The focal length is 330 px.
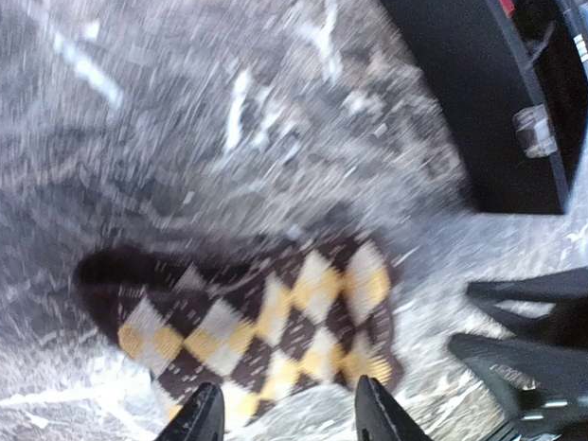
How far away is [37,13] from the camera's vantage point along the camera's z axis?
9.7 cm

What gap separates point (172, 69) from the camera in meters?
0.13

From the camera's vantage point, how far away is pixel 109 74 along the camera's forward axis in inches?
4.63

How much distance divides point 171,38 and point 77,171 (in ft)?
0.25

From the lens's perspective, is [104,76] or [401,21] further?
[401,21]

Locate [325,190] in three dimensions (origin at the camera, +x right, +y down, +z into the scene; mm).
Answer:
(16, -15, 168)

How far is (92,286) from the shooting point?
0.360ft

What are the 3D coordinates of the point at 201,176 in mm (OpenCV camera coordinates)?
(-41, -20, 139)

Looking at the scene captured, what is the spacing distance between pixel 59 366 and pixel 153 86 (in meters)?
0.14

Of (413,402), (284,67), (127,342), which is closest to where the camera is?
(127,342)

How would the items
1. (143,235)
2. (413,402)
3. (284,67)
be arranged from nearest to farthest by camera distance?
1. (143,235)
2. (284,67)
3. (413,402)

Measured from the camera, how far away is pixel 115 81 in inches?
4.70

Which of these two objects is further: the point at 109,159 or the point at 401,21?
the point at 401,21

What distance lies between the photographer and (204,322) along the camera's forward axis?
0.11 metres

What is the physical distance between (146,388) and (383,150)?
0.594 feet

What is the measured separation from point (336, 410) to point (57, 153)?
0.672ft

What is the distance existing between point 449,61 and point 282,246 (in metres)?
0.16

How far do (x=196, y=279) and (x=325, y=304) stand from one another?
0.06 metres

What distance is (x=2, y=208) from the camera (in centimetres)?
9.9

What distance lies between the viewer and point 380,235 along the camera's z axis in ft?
0.61

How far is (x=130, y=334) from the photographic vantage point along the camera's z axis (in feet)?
0.35

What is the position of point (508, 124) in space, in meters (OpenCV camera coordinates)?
(0.136, -0.060, 0.169)

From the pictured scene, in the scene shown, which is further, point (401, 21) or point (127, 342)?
point (401, 21)
